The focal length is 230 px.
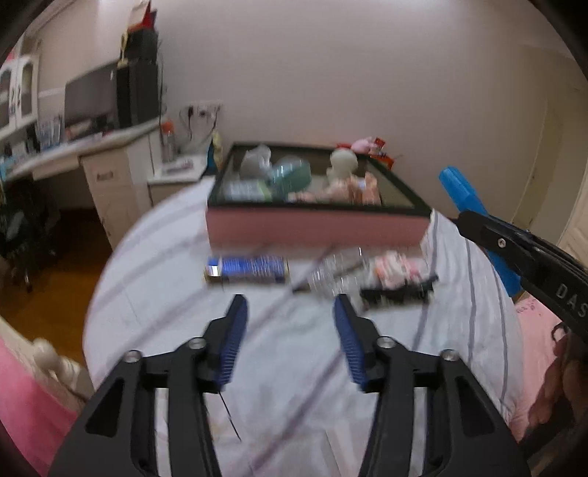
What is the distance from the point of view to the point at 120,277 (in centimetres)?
18.3

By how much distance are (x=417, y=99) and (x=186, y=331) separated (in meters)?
1.737

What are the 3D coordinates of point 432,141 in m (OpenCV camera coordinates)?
(1.091, -0.761, 1.339)

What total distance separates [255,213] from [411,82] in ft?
5.209

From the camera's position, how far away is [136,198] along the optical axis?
34.78 inches

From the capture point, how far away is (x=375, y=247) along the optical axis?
265 mm

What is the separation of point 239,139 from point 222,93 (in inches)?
12.50

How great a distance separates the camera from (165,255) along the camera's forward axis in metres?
0.218

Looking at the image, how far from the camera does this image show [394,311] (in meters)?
0.190

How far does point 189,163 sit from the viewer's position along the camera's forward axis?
3.694 ft

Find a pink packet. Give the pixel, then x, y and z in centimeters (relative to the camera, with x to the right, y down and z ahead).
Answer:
(395, 269), at (10.6, 2.8, 20.5)

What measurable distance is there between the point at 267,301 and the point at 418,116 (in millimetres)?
1680

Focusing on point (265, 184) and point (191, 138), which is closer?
point (265, 184)

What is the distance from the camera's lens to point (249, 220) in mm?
230

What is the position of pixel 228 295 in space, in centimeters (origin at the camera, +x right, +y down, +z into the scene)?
(-5.2, 4.7, 18.9)

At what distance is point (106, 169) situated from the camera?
750 millimetres

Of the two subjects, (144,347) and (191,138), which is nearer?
(144,347)

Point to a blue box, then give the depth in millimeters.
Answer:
(247, 269), 202 millimeters

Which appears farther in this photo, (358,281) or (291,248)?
(291,248)
